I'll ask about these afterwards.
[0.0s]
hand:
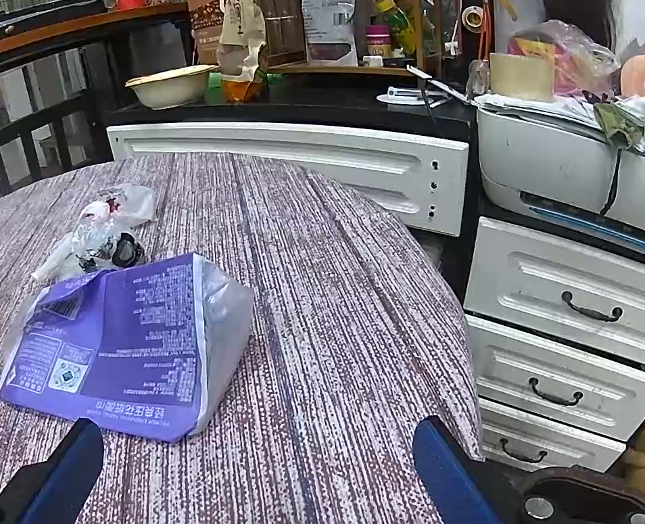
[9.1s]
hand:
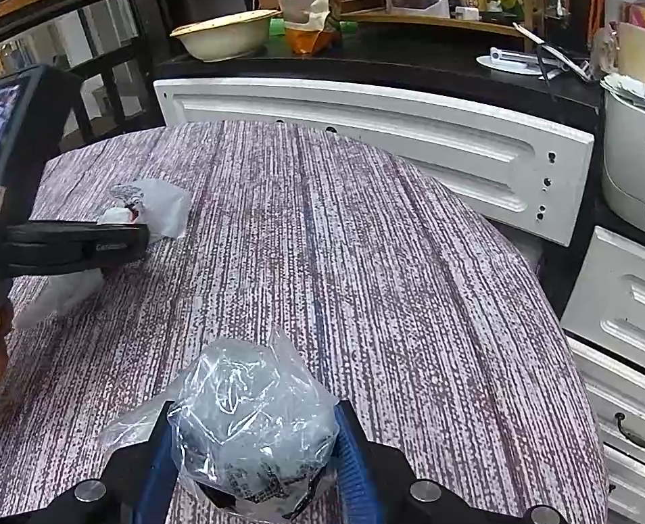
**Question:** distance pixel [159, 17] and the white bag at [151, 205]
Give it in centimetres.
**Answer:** 117.4

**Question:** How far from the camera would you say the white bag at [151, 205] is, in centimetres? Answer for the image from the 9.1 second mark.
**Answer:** 27.7

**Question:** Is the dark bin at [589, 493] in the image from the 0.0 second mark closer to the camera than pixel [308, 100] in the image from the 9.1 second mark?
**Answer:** yes

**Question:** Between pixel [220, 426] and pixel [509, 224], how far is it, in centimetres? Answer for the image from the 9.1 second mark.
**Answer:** 48.0

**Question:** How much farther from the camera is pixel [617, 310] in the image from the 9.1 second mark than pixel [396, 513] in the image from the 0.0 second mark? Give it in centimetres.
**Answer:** 30.0

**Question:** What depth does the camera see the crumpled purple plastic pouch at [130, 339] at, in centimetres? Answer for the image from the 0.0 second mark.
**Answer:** 21.5

